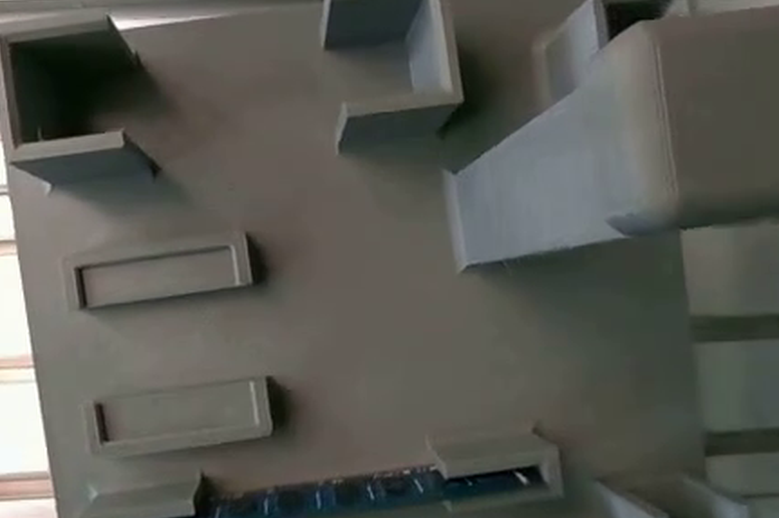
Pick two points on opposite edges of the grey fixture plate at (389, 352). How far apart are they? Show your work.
True span ≈ 21.5 cm
Opposite edges: (39, 373), (683, 293)
Span in pixels = sqrt((683 - 39)^2 + (373 - 293)^2) = 649 px
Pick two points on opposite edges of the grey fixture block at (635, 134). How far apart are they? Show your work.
True span ≈ 2.8 cm
Opposite edges: (619, 37), (653, 232)
Span in pixels = sqrt((653 - 619)^2 + (232 - 37)^2) = 198 px
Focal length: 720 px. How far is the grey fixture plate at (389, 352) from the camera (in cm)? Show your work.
Distance from the camera = focal length * true span / span in pixels = 720 * 21.5 / 649 = 23.9 cm
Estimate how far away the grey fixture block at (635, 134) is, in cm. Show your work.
Distance from the camera = focal length * true span / span in pixels = 720 * 2.8 / 198 = 10.2 cm
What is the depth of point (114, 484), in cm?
23.3
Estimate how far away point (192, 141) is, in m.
0.23
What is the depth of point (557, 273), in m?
0.24
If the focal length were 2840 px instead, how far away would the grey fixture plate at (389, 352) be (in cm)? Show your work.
Distance from the camera = focal length * true span / span in pixels = 2840 * 21.5 / 649 = 94.1 cm
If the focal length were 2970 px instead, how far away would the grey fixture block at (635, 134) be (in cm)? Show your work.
Distance from the camera = focal length * true span / span in pixels = 2970 * 2.8 / 198 = 42.0 cm
